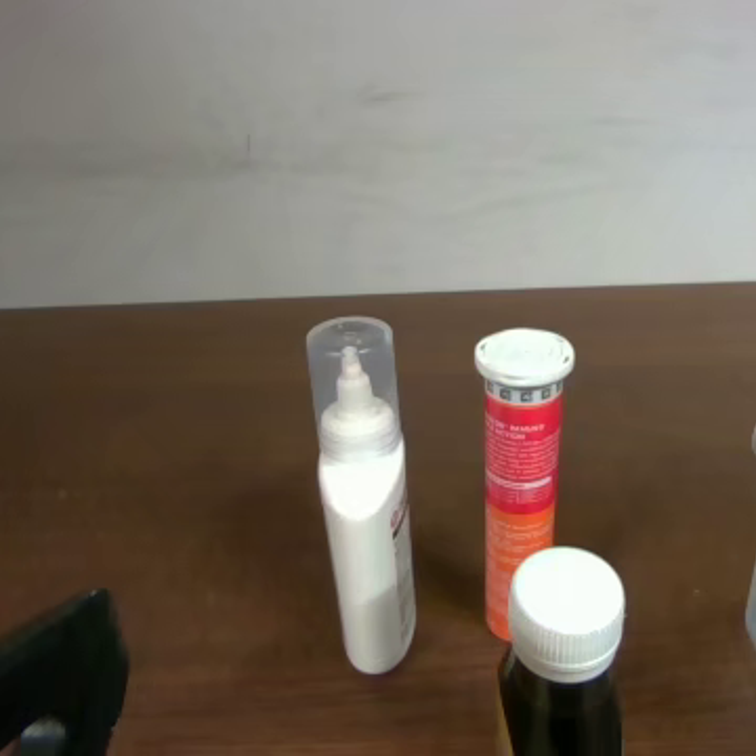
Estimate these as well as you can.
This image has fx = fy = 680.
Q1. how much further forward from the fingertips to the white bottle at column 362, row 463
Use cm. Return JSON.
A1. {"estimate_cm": 13.4}

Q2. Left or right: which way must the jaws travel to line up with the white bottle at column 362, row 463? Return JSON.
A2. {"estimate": "left"}

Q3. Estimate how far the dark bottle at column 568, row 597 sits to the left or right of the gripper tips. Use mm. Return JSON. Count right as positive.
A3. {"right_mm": 29}

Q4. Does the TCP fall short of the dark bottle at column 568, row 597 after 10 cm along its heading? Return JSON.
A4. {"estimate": false}

